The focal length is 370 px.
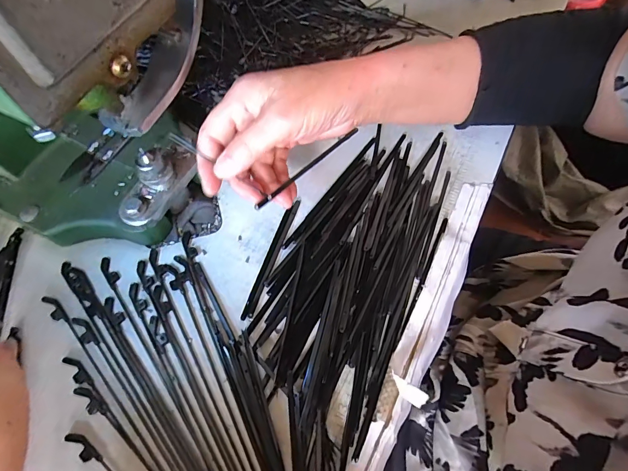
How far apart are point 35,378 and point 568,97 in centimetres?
44.4

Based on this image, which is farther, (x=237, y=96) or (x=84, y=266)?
(x=84, y=266)

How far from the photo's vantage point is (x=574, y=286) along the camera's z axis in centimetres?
25.3

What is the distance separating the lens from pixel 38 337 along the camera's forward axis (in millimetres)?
259

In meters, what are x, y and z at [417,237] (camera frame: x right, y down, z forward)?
(0.080, 0.002, 0.285)

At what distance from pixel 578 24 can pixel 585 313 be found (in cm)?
21.6

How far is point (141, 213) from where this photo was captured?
260 millimetres

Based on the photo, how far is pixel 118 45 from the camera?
0.16m

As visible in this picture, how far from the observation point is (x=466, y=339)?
34.3cm

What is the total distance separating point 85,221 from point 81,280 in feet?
0.15

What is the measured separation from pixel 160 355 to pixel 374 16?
37.8cm

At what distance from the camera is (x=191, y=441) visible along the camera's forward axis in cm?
23.2

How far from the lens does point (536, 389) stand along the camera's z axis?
0.22m

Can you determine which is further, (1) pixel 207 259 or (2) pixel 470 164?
(2) pixel 470 164

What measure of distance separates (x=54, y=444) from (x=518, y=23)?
0.43 meters

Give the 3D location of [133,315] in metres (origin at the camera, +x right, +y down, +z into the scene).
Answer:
(-0.130, 0.057, 0.266)

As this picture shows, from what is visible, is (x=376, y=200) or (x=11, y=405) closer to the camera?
(x=11, y=405)

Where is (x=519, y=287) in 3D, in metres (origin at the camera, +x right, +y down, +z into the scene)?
(0.211, 0.054, 0.379)

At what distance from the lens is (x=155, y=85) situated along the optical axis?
0.23 metres

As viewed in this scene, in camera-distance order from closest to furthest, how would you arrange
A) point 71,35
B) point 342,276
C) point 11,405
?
point 71,35, point 11,405, point 342,276

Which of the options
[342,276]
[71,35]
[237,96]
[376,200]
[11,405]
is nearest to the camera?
[71,35]

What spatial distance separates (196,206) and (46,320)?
0.435 feet

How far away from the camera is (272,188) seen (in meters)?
0.27
